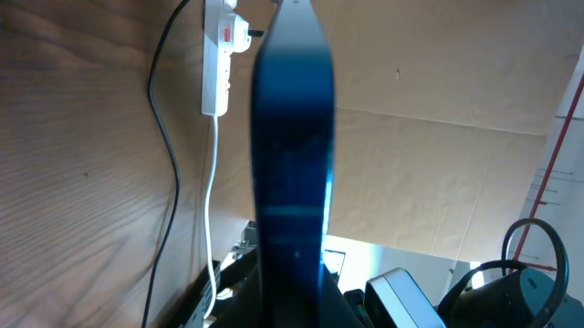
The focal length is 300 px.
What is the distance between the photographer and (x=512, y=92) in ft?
2.552

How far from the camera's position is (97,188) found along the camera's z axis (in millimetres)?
272

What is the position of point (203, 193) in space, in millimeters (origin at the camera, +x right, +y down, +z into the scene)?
(-162, 52, 527)

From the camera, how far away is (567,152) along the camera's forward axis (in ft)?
8.671

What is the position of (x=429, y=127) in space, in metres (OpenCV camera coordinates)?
(0.383, -0.106, 0.839)

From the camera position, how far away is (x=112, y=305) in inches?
12.66

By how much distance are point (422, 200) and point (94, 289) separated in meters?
0.844

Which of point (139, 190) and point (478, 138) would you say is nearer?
point (139, 190)

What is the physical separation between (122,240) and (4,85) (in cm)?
19.2

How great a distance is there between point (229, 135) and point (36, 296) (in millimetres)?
429

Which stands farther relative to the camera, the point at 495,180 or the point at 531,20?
the point at 495,180

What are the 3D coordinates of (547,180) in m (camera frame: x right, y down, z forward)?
(2.377, 0.157, 2.758)

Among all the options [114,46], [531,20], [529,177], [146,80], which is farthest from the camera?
[529,177]

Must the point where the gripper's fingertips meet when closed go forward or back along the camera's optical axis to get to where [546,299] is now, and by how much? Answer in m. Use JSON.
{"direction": "forward", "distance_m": 0.098}

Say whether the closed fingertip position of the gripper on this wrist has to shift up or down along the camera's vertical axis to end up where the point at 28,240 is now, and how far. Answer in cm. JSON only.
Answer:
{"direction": "down", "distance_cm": 2.2}

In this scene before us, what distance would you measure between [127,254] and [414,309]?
310mm

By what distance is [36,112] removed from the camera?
8.04 inches

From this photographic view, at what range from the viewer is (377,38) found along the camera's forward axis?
79.7 centimetres

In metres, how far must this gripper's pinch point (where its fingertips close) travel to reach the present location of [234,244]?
0.748

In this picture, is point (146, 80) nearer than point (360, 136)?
Yes

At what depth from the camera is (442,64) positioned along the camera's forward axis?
0.791 metres

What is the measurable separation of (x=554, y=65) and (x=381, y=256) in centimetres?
237.1

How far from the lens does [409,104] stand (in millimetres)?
833

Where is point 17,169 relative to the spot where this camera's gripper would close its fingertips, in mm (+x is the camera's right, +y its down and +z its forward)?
(-185, -30, 102)

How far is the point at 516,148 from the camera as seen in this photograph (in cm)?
81.0

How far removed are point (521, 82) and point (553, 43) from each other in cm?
10.7

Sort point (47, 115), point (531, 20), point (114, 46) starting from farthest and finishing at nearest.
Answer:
point (531, 20) → point (114, 46) → point (47, 115)
